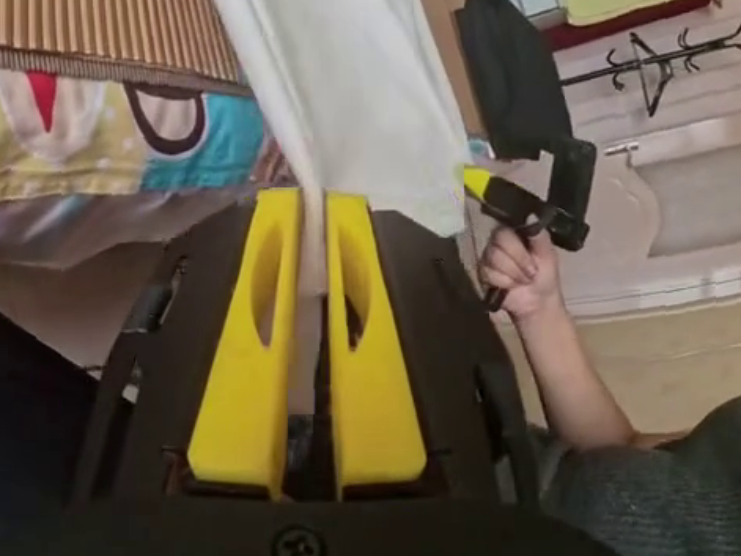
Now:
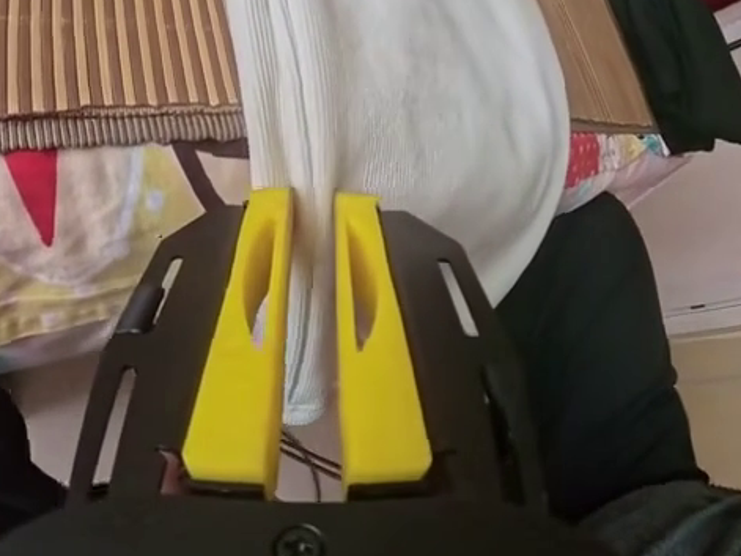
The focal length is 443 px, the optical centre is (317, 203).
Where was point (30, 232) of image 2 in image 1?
[38, 120]
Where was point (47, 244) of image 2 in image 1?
[47, 131]
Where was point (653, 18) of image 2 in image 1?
[492, 45]
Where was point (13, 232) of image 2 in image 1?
[28, 119]
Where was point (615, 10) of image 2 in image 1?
[462, 36]
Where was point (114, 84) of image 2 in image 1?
[92, 40]
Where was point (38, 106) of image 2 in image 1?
[48, 46]
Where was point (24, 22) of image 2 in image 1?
out of view
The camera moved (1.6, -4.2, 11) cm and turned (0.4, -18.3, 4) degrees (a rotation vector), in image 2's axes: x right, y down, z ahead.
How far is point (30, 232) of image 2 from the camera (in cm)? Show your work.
Same point in image 1: (38, 120)
Lens distortion: too large to triangulate
Estimated depth ≈ 12.5 cm
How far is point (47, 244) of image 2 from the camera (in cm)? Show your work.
Same point in image 1: (47, 131)
Lens distortion: too large to triangulate
Estimated depth ≈ 12.9 cm
